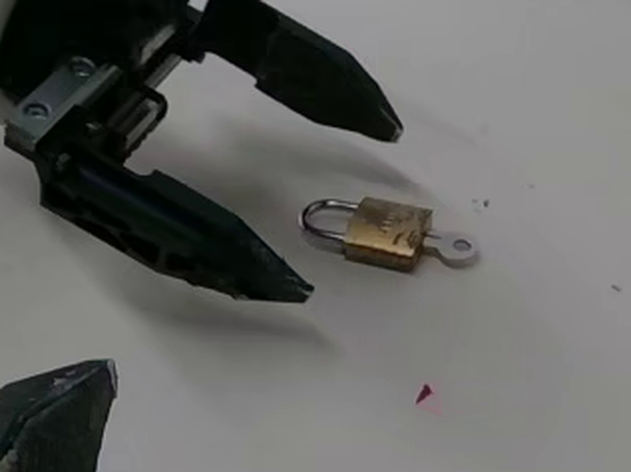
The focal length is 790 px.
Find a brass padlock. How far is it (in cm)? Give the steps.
Position in the image: (387, 232)
Opposite edges: (303, 218), (477, 252)
Apparent size = √((477 − 303)² + (252 − 218)²) = 177 px
Actual size ≈ 5.4 cm
Depth = focal length × actual size / apparent size = 790 × 5.4 / 177 = 24.1 cm
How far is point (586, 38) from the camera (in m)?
0.30
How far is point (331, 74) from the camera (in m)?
0.24
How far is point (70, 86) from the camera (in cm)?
19.5
